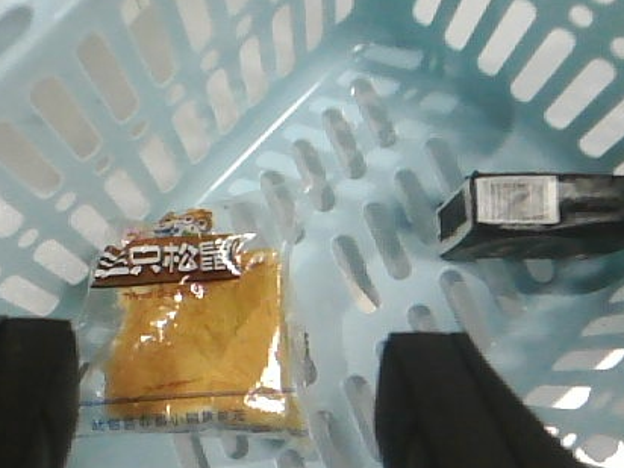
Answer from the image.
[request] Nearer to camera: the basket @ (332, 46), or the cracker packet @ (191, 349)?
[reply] Going with the cracker packet.
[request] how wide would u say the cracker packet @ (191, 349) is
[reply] Somewhere near 0.085 m.
